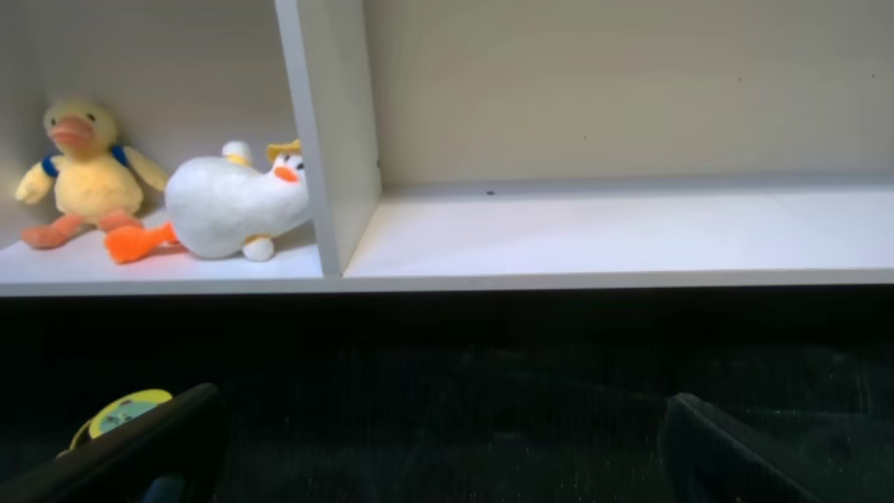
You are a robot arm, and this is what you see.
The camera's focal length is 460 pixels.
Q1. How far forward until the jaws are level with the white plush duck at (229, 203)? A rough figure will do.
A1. Around 0.21 m.

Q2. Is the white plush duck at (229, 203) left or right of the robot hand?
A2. Left.

